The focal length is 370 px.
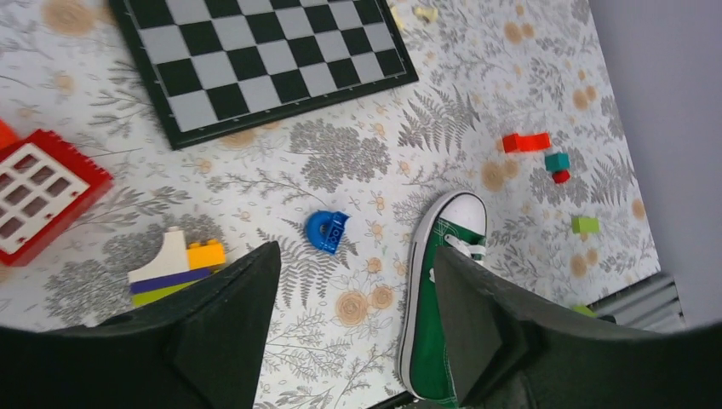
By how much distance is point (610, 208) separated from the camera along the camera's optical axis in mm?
661

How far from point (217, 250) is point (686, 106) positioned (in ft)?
2.61

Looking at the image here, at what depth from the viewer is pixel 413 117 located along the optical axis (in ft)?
1.65

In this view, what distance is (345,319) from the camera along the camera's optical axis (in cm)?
42.1

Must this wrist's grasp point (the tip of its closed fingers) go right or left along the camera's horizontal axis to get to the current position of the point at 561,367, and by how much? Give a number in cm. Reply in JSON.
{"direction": "right", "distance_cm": 3.3}

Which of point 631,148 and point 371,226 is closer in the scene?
point 371,226

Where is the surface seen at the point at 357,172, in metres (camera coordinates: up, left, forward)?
(0.044, 0.007, 0.455)

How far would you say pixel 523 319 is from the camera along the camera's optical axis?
2.94 inches

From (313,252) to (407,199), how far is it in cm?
14.4

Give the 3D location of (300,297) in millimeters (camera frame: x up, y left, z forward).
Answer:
(-98, 68, 403)

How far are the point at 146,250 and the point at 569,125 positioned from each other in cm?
67.2

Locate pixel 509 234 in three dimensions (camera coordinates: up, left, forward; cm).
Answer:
(-3.9, -22.0, 54.7)

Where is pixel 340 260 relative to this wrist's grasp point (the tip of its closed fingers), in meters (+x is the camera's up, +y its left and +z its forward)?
(-0.042, 0.023, 0.280)

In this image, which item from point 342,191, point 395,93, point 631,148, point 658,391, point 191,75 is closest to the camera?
point 658,391

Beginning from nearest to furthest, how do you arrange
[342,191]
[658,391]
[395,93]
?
[658,391] → [342,191] → [395,93]

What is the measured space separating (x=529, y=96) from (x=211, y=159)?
0.51 meters

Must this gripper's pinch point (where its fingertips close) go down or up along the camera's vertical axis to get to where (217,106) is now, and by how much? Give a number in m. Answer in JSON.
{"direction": "up", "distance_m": 0.124}

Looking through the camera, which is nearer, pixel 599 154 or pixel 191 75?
pixel 191 75

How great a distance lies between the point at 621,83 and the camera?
2.350 feet

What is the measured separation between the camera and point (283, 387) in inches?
15.05

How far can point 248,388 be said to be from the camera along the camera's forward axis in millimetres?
110

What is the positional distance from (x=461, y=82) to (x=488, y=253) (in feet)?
0.85

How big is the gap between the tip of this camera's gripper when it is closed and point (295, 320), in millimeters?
278

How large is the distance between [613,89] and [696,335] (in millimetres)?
871

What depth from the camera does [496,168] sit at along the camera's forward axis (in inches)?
21.86

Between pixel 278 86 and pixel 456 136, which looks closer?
pixel 278 86

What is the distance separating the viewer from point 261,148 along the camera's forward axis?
16.11 inches
